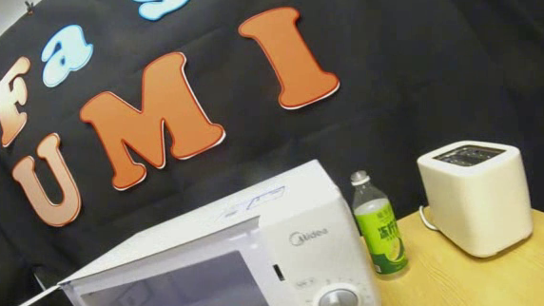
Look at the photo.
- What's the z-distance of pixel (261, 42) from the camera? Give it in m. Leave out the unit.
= 0.700
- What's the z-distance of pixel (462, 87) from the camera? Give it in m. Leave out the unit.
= 0.667
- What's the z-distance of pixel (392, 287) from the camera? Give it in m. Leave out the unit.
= 0.423
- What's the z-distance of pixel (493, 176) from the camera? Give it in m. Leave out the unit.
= 0.326
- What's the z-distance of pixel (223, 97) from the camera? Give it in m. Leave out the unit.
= 0.717
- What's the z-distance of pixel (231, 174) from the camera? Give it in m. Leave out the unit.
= 0.732
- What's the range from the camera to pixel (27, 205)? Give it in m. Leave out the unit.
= 0.783
